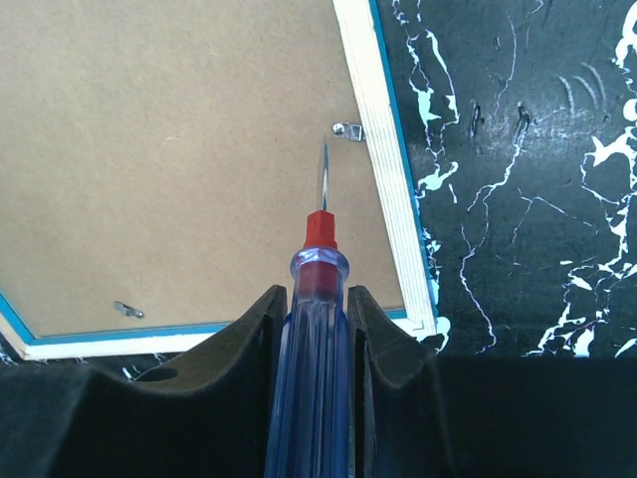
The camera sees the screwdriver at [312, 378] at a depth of 0.12m.
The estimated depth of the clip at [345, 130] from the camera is 0.21m.
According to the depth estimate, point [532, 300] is 0.25m from the camera.
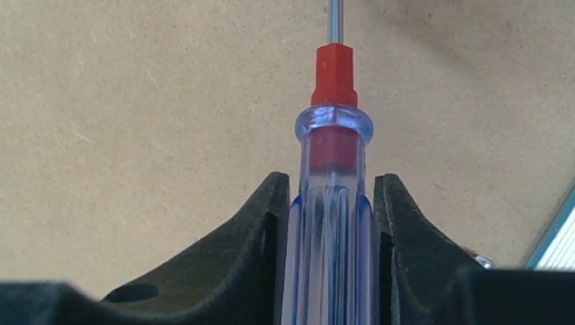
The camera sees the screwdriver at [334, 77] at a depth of 0.15m.
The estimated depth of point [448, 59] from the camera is 0.20m.
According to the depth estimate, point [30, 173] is 0.30m from the camera.
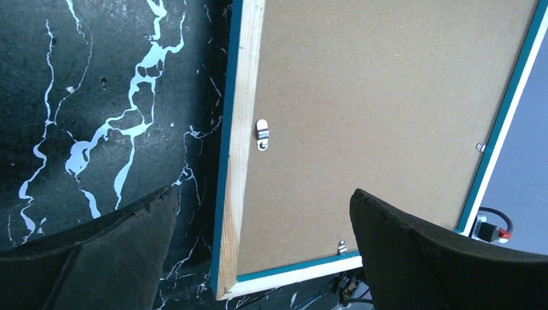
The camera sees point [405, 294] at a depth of 0.09m.
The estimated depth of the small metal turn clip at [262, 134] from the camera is 0.21m.
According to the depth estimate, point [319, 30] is 0.20m from the camera.
